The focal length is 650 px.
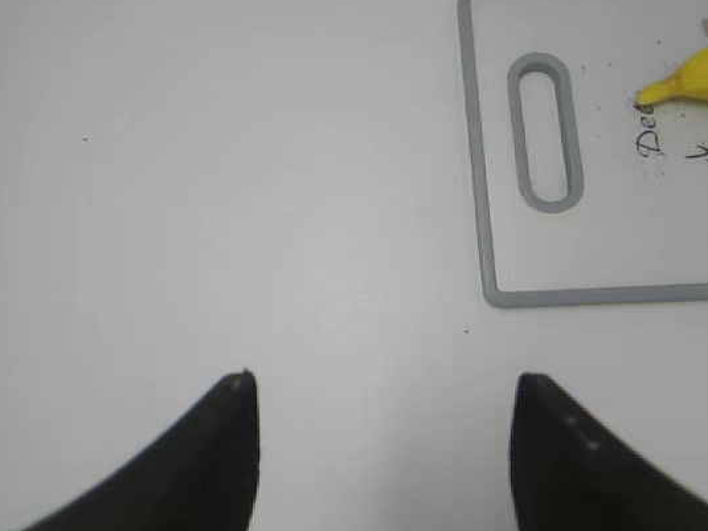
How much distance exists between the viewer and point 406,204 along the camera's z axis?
412 mm

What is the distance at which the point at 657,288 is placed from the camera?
382mm

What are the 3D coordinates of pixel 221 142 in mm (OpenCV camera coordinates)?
(-88, -82, 433)

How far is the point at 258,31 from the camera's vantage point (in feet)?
1.486

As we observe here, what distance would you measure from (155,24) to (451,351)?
0.305 meters

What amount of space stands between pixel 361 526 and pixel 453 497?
5.3 centimetres

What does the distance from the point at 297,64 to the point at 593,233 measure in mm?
225

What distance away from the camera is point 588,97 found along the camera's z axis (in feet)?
1.365

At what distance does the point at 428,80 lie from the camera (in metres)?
0.434

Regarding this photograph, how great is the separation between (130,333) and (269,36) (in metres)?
0.220

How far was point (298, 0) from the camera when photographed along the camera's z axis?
0.456m

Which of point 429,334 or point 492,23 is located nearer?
point 429,334

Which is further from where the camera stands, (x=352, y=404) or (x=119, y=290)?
(x=119, y=290)

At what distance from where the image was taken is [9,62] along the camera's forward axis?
461mm

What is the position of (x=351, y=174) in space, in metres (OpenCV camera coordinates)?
(-0.002, -0.059, 0.421)

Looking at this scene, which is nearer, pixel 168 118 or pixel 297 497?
pixel 297 497

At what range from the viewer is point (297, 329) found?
0.397m

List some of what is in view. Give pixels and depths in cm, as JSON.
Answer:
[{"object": "board", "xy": [606, 294], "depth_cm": 38.3}]
